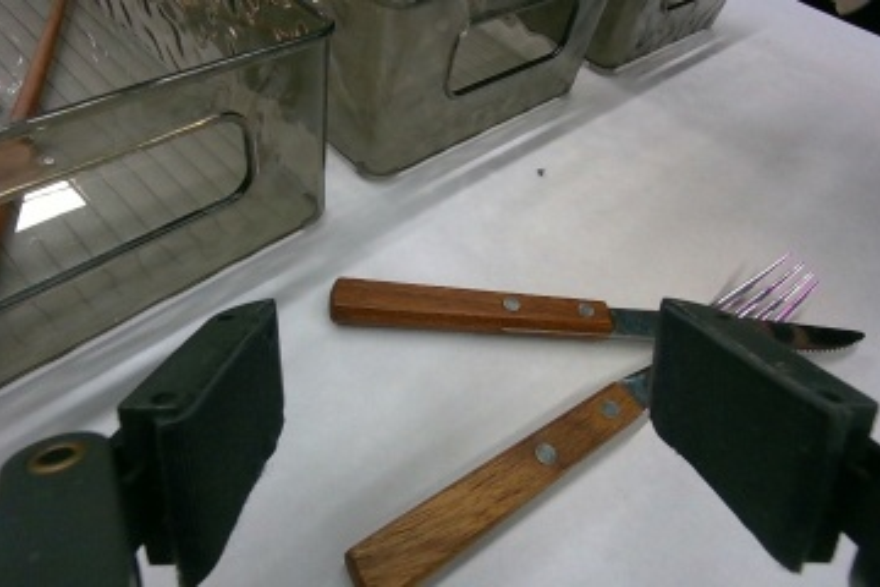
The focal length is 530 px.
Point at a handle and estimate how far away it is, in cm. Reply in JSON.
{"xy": [431, 534], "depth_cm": 13.6}
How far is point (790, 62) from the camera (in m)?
0.379
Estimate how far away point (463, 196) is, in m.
0.233
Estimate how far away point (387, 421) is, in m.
0.163
